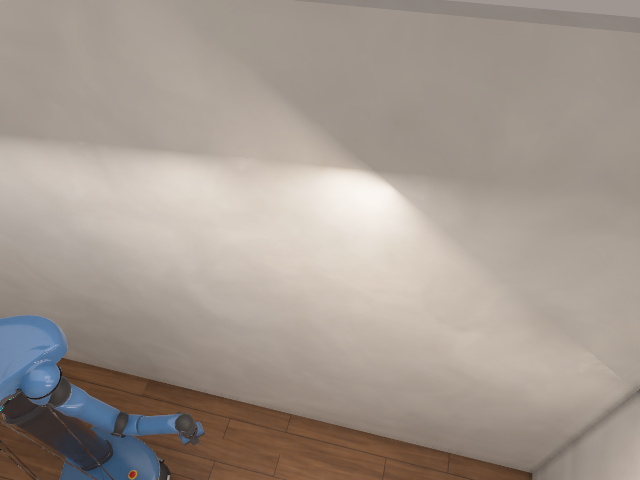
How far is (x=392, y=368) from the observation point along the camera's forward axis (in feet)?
7.359

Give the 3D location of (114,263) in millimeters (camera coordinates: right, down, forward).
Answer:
(-894, 102, 2116)

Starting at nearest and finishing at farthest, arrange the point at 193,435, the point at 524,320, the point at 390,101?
the point at 390,101
the point at 524,320
the point at 193,435

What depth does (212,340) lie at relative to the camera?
2.509 meters

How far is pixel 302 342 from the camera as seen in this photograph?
7.429 feet

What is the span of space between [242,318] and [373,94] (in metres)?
1.378

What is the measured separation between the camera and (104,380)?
3292 mm

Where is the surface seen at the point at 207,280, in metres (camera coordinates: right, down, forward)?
(-0.469, 0.169, 2.029)

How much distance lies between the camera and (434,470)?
289.0cm

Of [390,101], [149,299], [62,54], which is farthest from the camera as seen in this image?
[149,299]

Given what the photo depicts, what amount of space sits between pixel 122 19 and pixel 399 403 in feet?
7.051

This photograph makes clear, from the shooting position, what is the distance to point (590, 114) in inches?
41.13

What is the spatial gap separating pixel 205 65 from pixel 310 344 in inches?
56.08

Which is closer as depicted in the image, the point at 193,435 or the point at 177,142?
the point at 177,142

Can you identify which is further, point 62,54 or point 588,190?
point 62,54

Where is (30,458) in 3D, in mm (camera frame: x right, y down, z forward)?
(-1779, 1343, 2990)

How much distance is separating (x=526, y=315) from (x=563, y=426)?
0.963 meters

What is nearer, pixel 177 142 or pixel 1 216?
pixel 177 142

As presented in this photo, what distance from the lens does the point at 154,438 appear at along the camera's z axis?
3.046 m

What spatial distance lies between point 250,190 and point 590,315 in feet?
3.829

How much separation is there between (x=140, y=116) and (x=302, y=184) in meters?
0.498

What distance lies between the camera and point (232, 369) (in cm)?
276.2

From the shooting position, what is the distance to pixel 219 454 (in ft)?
9.766
